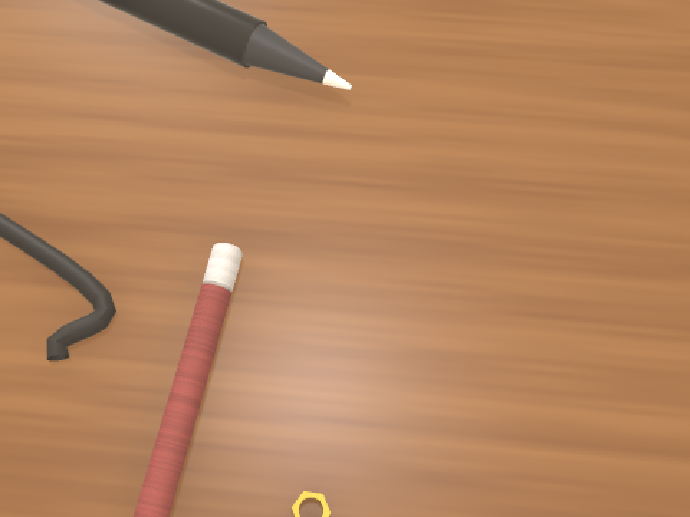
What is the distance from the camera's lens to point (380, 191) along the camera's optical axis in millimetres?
257

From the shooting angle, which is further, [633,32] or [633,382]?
[633,32]

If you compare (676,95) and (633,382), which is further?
(676,95)

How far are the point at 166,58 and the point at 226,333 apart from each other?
0.106 meters

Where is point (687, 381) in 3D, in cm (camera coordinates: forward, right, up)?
(23.8, 10.3, -3.7)

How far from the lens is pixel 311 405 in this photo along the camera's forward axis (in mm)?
231

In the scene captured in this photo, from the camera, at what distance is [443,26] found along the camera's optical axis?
28.1 cm

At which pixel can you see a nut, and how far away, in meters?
[311,496], 0.217 meters

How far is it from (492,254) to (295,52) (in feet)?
0.309

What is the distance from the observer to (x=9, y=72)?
269 millimetres

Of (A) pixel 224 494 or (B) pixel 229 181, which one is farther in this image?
(B) pixel 229 181

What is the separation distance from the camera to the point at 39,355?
23.3 centimetres

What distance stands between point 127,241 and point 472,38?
0.465ft

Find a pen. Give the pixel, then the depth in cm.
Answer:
[189, 384], 22.2 cm

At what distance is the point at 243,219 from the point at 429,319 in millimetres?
68

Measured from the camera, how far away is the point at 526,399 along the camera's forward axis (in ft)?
0.767

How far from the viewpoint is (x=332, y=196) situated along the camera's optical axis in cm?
25.6

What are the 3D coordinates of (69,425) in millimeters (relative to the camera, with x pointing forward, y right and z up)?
(226, -82, -50)

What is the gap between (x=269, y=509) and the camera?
0.220 m
